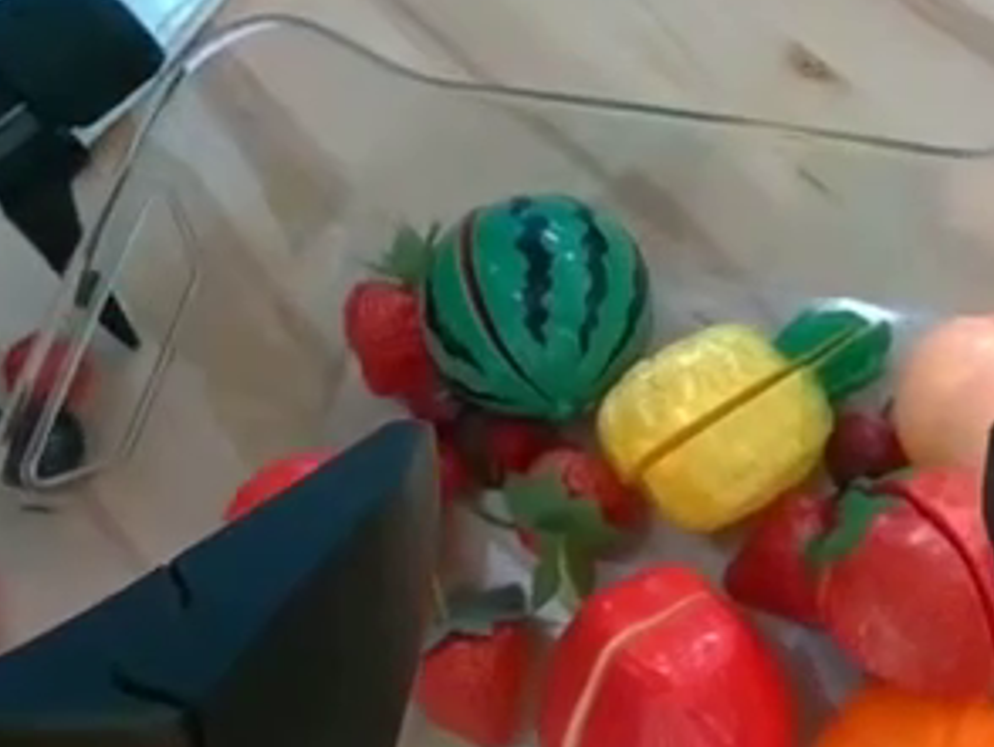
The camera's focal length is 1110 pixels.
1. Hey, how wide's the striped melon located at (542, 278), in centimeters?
5.8
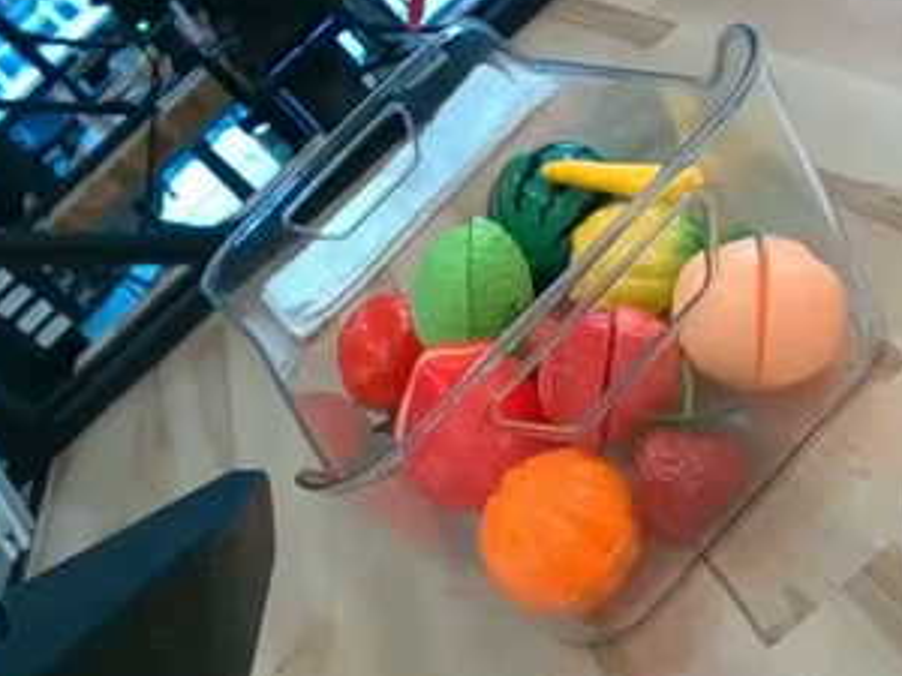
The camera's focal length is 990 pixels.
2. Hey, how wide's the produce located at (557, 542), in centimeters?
4.6
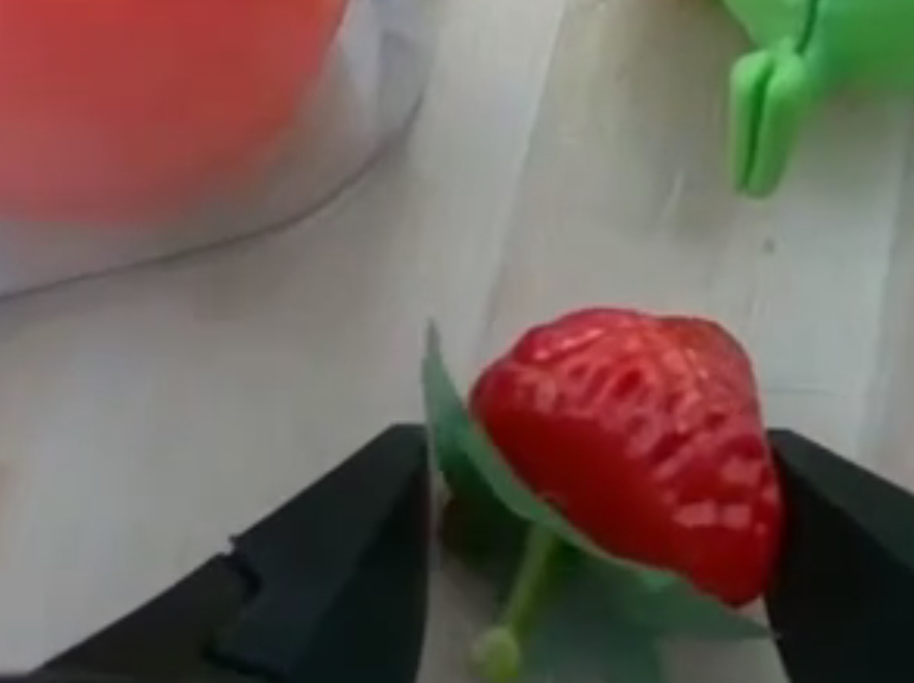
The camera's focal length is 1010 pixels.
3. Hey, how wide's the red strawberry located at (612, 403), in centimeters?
3.2
